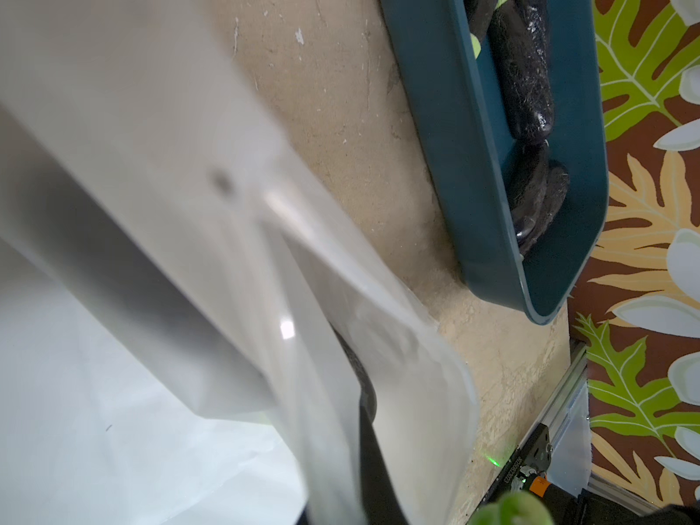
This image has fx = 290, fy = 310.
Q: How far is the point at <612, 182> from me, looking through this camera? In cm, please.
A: I'd say 45.6 centimeters.
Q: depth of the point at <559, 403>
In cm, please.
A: Maybe 49.6 centimeters.
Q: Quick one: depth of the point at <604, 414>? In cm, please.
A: 57.1 centimeters from the camera.
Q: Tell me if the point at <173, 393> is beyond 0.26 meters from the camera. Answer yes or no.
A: No
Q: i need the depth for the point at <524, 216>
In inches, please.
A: The camera is 12.0 inches from the point at <524, 216>.
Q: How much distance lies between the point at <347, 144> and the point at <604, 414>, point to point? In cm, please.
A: 71.4 centimeters
